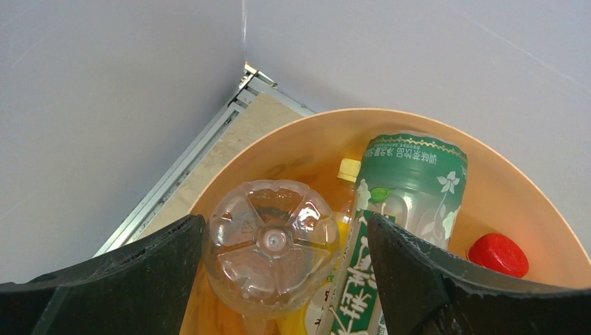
The bin near (x=306, y=131), compared to the green-labelled bottle near (x=408, y=183), appears on the left side in the image.
For the green-labelled bottle near (x=408, y=183) versus the bin near (x=306, y=131) in the camera frame, the vertical direction is down.
